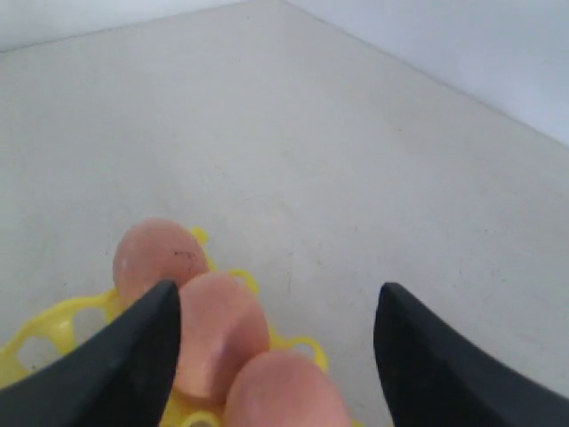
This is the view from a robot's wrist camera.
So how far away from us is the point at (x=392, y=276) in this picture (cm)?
About 26.2 cm from the camera.
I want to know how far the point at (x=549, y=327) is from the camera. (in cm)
The depth is 23.4 cm.
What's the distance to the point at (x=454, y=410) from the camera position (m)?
It's about 0.073 m away.
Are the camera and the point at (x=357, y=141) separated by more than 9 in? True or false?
true
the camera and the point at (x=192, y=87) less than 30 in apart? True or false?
true
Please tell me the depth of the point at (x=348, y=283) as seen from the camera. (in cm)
25.8 cm from the camera.
